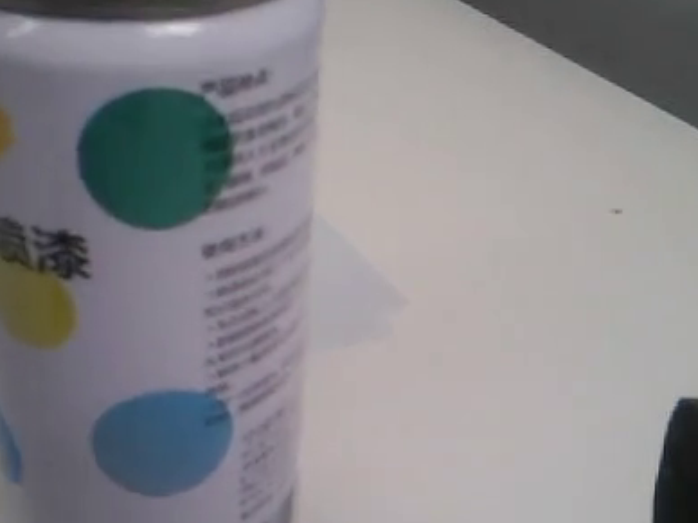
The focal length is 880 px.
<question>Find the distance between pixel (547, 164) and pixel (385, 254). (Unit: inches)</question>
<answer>4.0 in</answer>
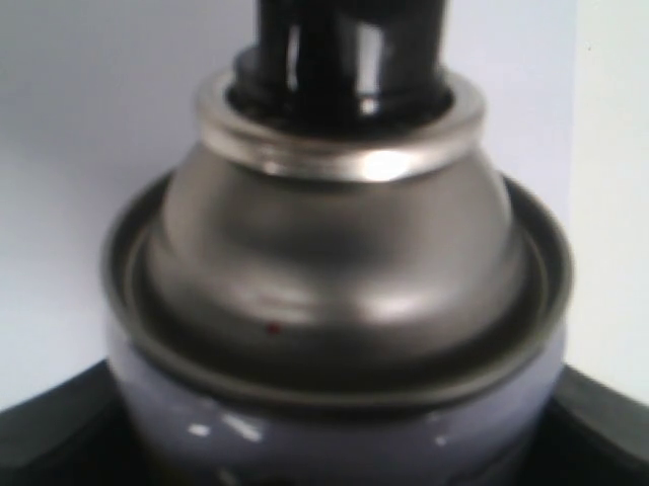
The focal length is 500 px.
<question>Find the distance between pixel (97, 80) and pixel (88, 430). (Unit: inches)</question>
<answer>4.1 in</answer>
